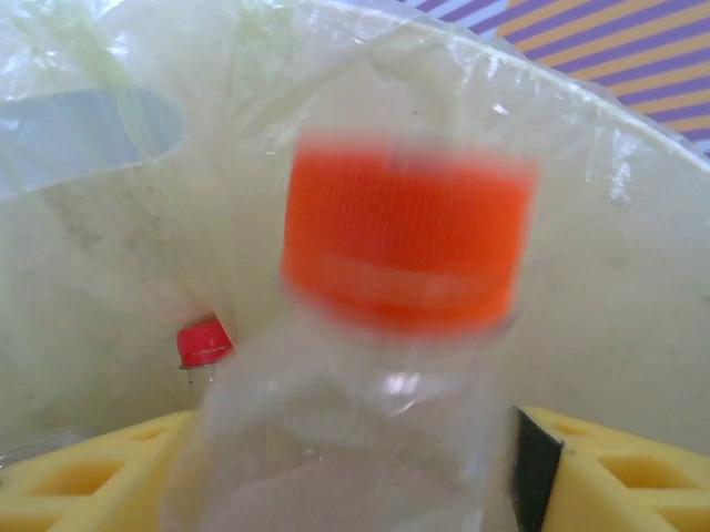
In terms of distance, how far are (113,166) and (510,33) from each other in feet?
0.527

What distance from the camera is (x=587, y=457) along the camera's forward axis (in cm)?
6.8

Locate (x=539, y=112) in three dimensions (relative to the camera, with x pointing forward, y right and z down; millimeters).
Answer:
(133, 58, -48)

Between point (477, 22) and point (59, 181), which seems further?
point (477, 22)

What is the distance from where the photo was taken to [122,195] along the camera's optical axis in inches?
5.92

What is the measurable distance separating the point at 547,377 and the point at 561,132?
88 mm

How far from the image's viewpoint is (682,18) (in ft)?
0.455

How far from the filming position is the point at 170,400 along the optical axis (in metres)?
0.217

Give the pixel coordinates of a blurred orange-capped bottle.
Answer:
(404, 238)

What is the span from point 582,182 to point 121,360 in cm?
20.5

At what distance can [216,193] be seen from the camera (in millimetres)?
156

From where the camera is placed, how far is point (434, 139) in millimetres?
138

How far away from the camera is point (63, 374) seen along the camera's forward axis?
0.185m

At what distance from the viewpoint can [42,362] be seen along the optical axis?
175 mm

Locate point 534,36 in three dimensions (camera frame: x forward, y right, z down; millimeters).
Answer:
(172, 73, -92)

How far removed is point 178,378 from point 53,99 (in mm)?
141

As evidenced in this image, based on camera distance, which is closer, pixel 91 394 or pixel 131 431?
pixel 131 431
